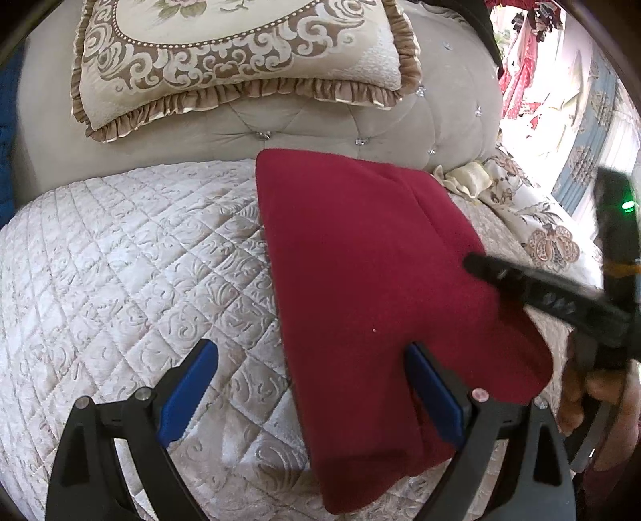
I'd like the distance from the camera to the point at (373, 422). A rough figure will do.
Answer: 9 cm
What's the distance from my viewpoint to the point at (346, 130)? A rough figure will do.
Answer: 32 cm
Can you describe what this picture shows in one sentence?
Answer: A gripper with blue-padded jaws is held over a bed where a folded red cloth lies on a quilted cream cover, near a decorative ruffled pillow.
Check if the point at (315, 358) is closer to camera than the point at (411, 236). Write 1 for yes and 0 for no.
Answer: 1
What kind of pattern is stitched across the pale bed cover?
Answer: A quilted diamond pattern
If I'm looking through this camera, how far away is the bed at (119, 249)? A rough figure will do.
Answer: 18 cm
